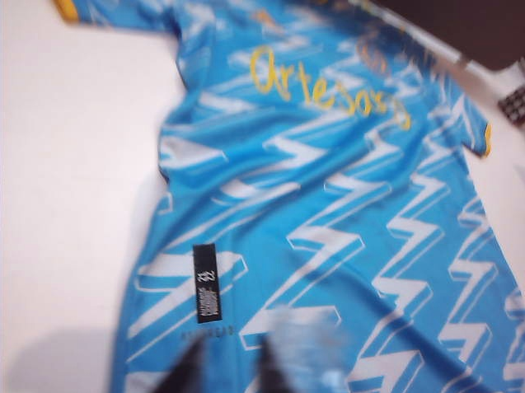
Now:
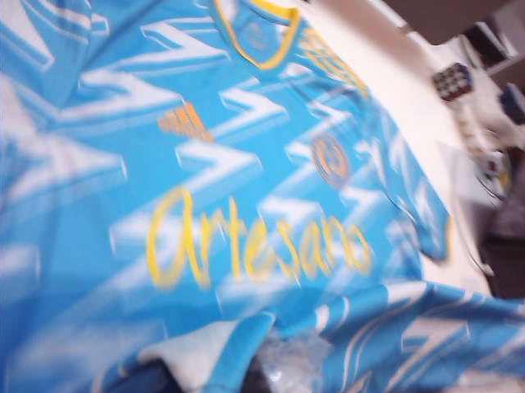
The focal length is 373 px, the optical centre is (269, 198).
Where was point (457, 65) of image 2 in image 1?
[523, 88]
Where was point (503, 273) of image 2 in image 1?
out of view
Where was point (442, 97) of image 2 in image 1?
[512, 122]
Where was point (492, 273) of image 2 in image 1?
out of view
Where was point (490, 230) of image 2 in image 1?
out of view
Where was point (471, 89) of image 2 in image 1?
out of view
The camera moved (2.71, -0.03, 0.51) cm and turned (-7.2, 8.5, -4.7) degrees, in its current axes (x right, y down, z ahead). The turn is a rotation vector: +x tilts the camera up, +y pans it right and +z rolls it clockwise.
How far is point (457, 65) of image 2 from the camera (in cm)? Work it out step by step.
Match in image 1: (523, 88)
Lens distortion: small
With the camera's turn undone = (523, 88) rotated by (7.2, -8.5, 4.7) degrees = (466, 65)
Parallax in x = 466 - 457 = 9 px, too small to triangulate
Estimated depth: about 83.9 cm
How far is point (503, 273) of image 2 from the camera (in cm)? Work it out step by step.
Match in image 1: out of view, so can't triangulate
Estimated depth: about 66.2 cm
